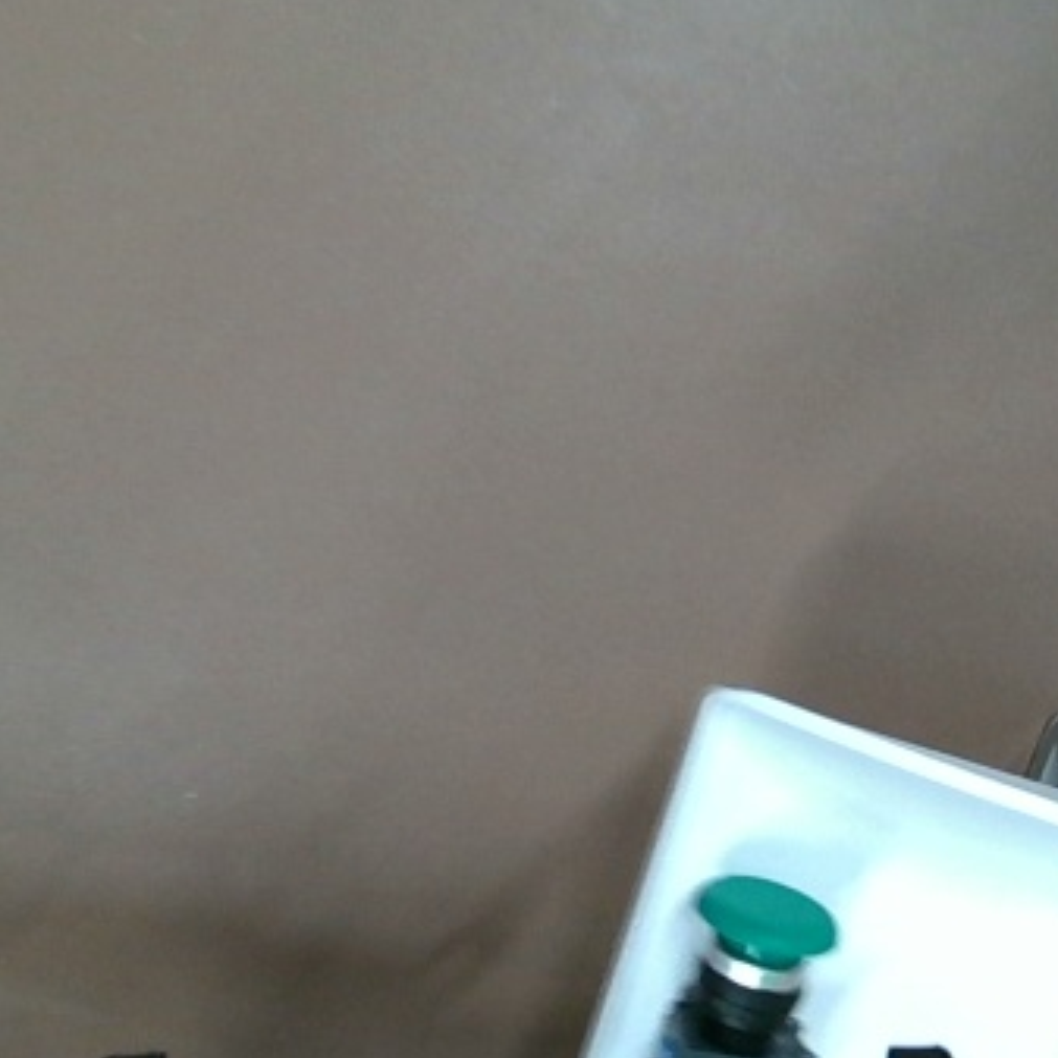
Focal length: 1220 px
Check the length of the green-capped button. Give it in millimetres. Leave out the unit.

36

